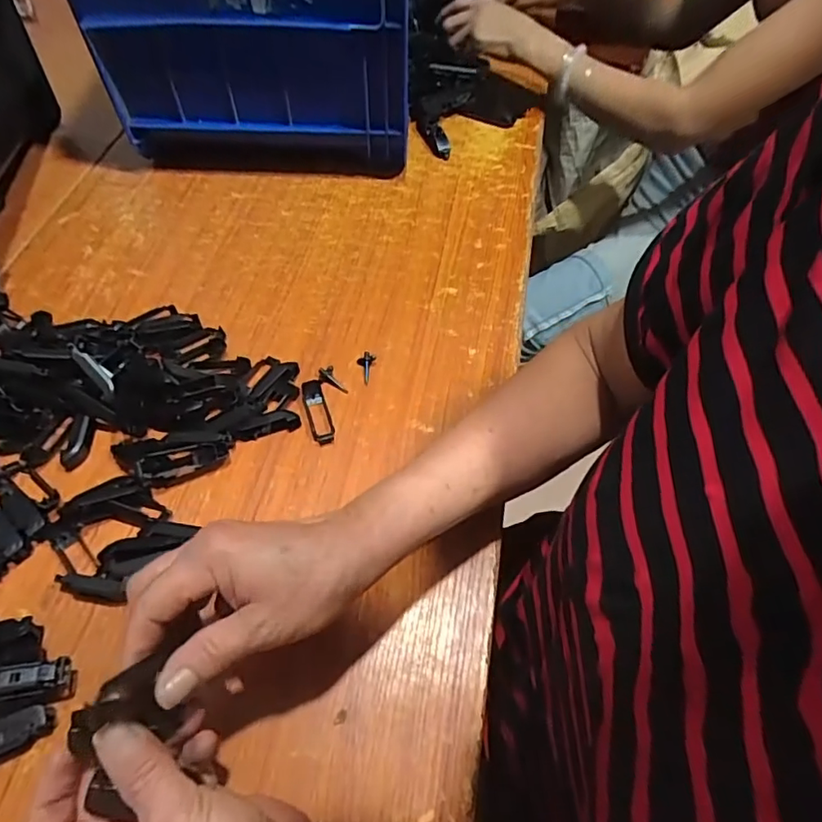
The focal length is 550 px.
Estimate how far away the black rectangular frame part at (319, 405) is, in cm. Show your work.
Endpoints: (308, 380), (326, 444)
True size ≈ 5.5 cm
Apparent size = sqrt((326 - 308)^2 + (444 - 380)^2) = 66 px
Depth = focal length * true size / apparent size = 550 * 5.5 / 66 = 45.8 cm
